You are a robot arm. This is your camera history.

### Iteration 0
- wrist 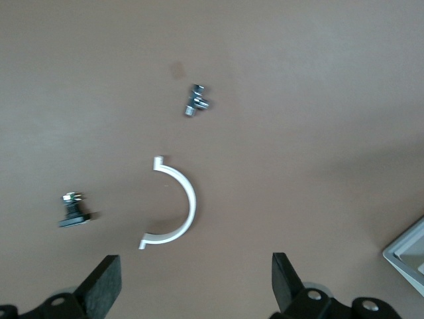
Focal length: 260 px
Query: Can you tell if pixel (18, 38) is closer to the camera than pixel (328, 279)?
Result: yes
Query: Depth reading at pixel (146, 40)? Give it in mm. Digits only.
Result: 465

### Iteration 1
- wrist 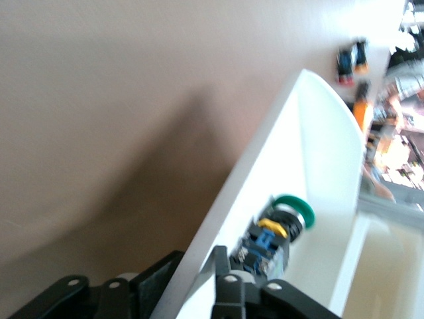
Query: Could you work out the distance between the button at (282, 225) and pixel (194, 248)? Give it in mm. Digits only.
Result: 120
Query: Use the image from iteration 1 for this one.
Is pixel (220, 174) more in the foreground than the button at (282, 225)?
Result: no

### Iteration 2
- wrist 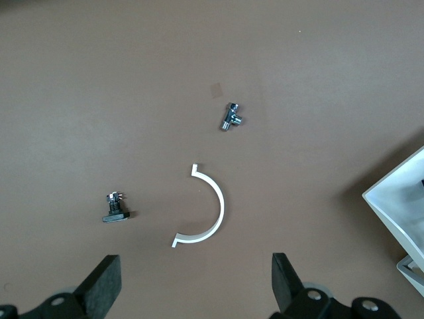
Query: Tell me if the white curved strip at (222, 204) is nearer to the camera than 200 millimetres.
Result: no
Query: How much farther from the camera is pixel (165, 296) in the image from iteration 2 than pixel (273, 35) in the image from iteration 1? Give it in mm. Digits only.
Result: 276
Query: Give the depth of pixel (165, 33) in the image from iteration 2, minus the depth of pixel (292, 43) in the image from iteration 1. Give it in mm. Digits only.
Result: 174
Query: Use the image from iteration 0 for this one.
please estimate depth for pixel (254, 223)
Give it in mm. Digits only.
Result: 525
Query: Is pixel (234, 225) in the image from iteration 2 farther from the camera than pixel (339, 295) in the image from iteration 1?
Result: yes
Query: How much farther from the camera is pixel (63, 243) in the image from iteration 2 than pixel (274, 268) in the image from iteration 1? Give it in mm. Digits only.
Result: 390
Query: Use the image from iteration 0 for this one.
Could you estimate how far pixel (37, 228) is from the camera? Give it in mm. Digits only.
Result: 525
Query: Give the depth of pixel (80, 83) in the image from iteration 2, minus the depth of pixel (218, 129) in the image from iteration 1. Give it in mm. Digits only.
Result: 279
